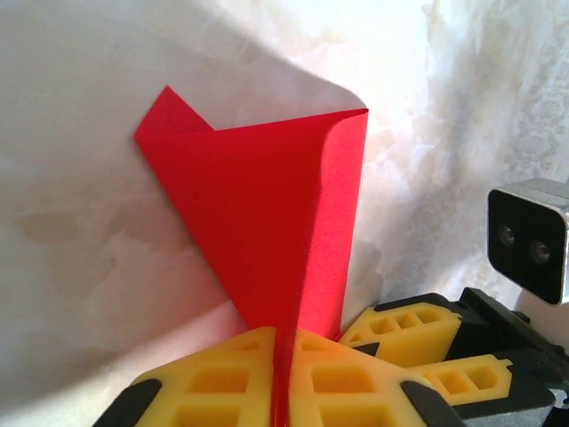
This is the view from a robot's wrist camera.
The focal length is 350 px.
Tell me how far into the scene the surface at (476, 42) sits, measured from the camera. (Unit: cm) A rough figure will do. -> 17
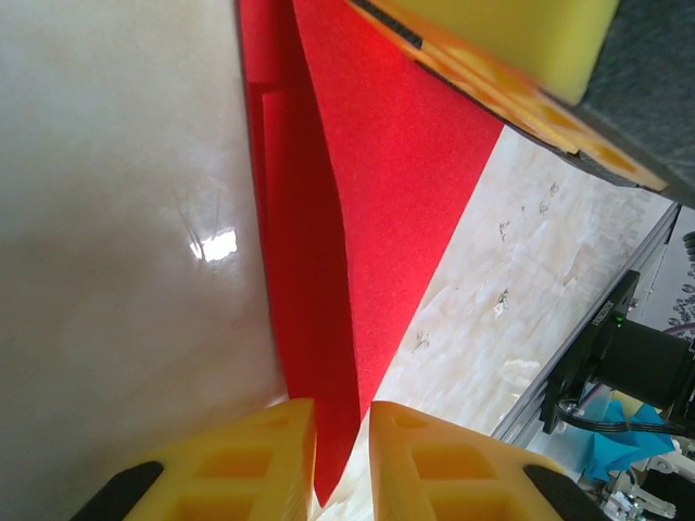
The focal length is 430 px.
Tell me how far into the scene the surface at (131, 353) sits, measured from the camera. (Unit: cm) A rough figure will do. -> 7
